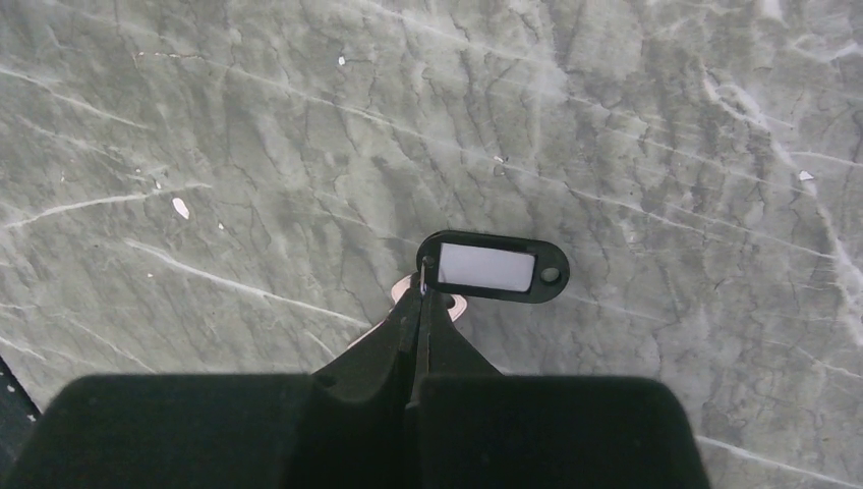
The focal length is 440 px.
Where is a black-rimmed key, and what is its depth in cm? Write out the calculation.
Location: (488, 268)
Edge pixels: (417, 261), (569, 273)
Size in the image = sqrt((569 - 417)^2 + (273 - 261)^2) = 152 px
Actual size: about 4.9 cm
Depth = focal length * actual size / size in the image = 440 * 4.9 / 152 = 14.2 cm
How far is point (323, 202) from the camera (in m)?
0.146
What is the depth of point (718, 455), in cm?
16.6
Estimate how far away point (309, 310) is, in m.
0.168
